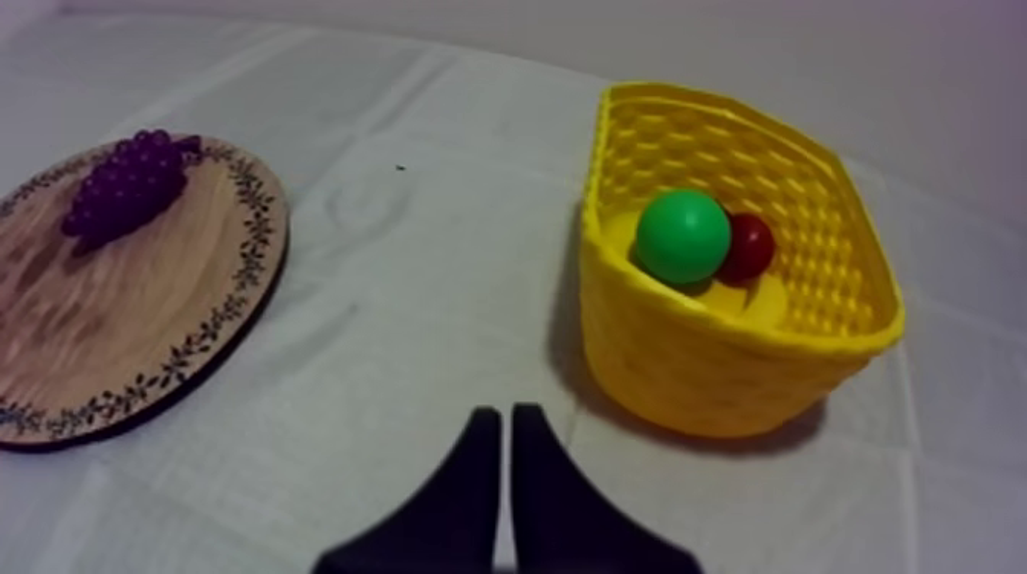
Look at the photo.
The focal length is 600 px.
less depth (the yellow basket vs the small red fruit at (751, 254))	the yellow basket
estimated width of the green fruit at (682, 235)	0.061 m
